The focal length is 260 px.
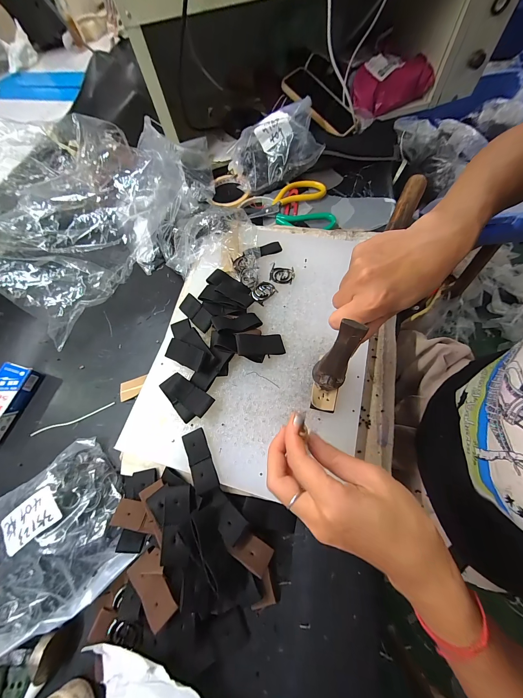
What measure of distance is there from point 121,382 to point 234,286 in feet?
0.707

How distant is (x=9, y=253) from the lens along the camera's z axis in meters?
0.349

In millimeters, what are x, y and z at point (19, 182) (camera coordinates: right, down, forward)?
(-414, -285, 448)

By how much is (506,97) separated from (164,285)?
1.102 m

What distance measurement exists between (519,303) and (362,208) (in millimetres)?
1071

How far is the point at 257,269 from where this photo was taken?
377mm

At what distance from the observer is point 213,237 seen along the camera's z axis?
402 millimetres

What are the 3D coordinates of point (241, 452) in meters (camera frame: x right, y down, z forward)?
(-0.022, 0.112, 0.285)

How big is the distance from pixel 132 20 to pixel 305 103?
283 millimetres

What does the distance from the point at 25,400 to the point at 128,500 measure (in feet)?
0.779

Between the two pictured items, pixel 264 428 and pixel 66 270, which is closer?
pixel 264 428

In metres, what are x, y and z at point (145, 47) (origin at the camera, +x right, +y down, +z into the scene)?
(-0.173, -0.448, 0.389)

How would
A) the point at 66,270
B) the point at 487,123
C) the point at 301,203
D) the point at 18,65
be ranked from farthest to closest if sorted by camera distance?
the point at 487,123, the point at 18,65, the point at 301,203, the point at 66,270

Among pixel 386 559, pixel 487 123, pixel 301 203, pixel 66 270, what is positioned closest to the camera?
pixel 386 559

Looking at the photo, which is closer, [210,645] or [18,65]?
[210,645]

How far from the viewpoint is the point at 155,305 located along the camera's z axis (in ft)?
1.424

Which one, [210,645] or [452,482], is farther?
[452,482]

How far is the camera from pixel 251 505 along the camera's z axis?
0.271 metres

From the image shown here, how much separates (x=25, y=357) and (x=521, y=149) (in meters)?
0.681

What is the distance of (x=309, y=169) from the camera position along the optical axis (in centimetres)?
51.5

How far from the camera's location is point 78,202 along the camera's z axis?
12.89 inches

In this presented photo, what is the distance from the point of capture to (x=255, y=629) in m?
0.257

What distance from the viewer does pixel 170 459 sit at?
0.935 ft
